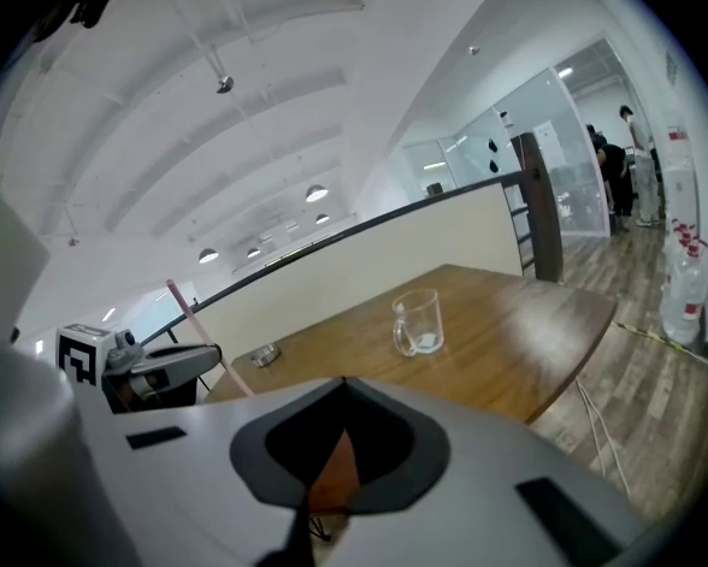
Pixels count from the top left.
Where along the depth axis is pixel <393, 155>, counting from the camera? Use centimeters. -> 292.0
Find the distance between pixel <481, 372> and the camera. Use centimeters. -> 21.5
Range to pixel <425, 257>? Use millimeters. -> 723
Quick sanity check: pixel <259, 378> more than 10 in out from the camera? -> Yep
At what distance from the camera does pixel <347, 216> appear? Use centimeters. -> 511.6
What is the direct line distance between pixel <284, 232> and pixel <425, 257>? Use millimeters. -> 4985
